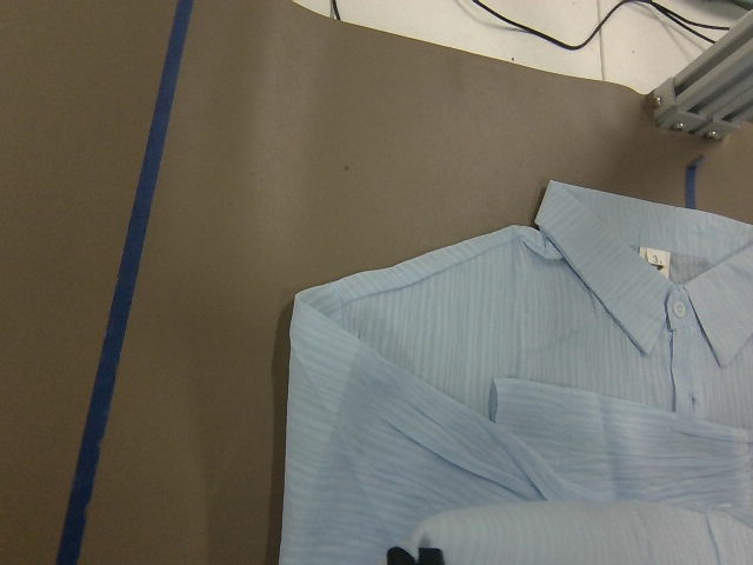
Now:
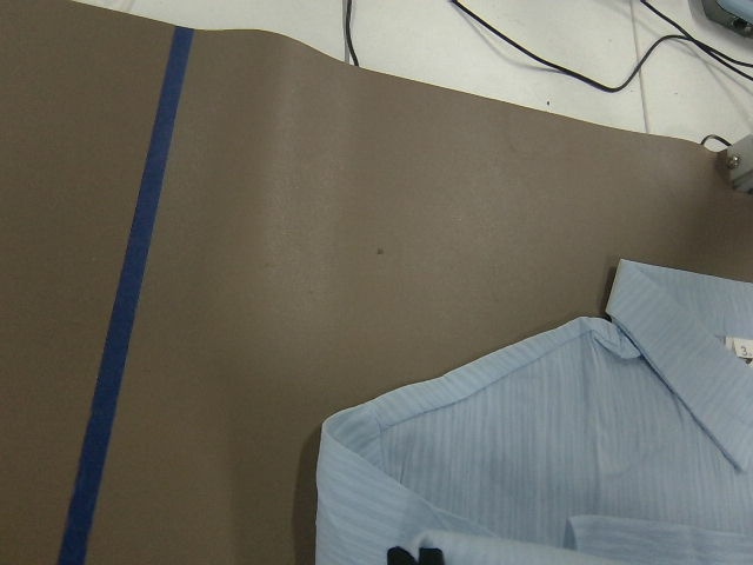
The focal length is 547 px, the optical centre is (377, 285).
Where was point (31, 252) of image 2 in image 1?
[69, 158]
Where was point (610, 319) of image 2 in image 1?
[538, 228]
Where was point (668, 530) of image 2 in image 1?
[578, 394]
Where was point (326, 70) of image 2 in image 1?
[308, 21]
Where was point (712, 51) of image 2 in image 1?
[670, 13]
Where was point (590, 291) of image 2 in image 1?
[523, 206]
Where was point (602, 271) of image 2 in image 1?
[535, 190]
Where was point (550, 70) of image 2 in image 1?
[516, 29]
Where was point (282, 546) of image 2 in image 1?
[263, 383]
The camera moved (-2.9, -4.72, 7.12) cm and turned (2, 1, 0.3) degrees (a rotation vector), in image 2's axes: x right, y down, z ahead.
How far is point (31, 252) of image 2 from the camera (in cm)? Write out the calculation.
Same point in image 1: (69, 158)
Lens distortion: small
Corrected for the turn = (69, 158) rotated by (-2, -1, -0.3) degrees = (58, 178)
Parallax in y = 178 - 252 = -74 px
Pixels from centre = 178 - 285 = -107 px
Depth = (focal length * move down - pixels from centre * move ahead) / parallax = (547 * (-4.72) - (-107) * 7.12) / (-74) = (-2581.84 - (-761.84)) / (-74) = -1820 / (-74) = 24.6 cm
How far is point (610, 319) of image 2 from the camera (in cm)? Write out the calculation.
Same point in image 1: (538, 228)
Lens distortion: small
Corrected for the turn = (538, 228) rotated by (-2, -1, -0.3) degrees = (527, 247)
Parallax in x = 527 - 610 = -83 px
Pixels from centre = 527 - 377 = 150 px
Depth = (focal length * move right - pixels from centre * move ahead) / parallax = (547 * (-2.9) - 150 * 7.12) / (-83) = (-1586.3 - 1068) / (-83) = -2654.3 / (-83) = 32.0 cm
